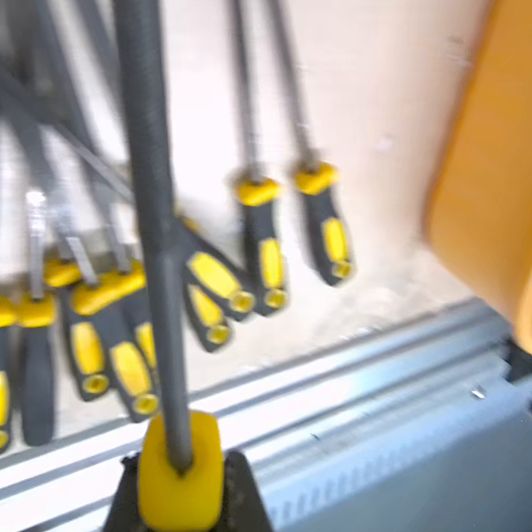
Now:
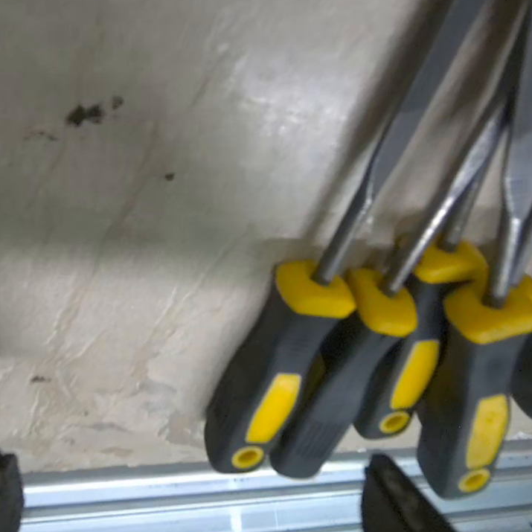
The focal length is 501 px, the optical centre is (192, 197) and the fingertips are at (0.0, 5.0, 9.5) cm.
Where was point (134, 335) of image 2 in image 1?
out of view
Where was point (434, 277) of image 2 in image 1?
[58, 282]
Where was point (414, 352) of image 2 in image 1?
[75, 333]
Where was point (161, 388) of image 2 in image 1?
out of view
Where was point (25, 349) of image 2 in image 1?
out of view
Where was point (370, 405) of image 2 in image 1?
[65, 376]
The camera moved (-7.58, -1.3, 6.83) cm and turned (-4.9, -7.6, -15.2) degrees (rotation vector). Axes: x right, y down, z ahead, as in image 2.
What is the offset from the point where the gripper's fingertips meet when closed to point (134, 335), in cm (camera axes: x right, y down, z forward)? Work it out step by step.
Same point in image 1: out of view, so can't triangulate
Estimated depth ~ 11.3 cm
Right of the camera ~ -1.3 cm
Down from the camera ~ 2.9 cm
From the fingertips = (right, down, depth) - fingertips = (-1.3, 2.9, 11.3) - (0.0, 5.0, 9.5) = (-1.3, -2.1, 1.8) cm
Between the fingers? no
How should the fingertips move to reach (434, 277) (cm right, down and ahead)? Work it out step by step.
Same point in image 1: (58, 282)
Lens distortion: small
Corrected for the turn = (58, 282) rotated by (4.9, 7.6, 15.2) degrees = (116, 209)
Parallax in x = 116 - 434 = -318 px
Pixels from centre = 116 - 192 = -76 px
Depth = (focal length * move right - pixels from centre * move ahead) / parallax = (501 * (-7.58) - (-76) * 6.83) / (-318) = (-3797.58 - (-519.08)) / (-318) = -3278.5 / (-318) = 10.3 cm
Right of the camera = (x - centre x) * depth / focal length = (434 - 192) * 10.3 / 501 = 5.0 cm
Down from the camera = (y - centre y) * depth / focal length = (277 - 197) * 10.3 / 501 = 1.6 cm
From the fingertips = (right, down, depth) - fingertips = (5.0, 1.6, 10.3) - (0.0, 5.0, 9.5) = (5.0, -3.4, 0.8) cm
Between the fingers? no
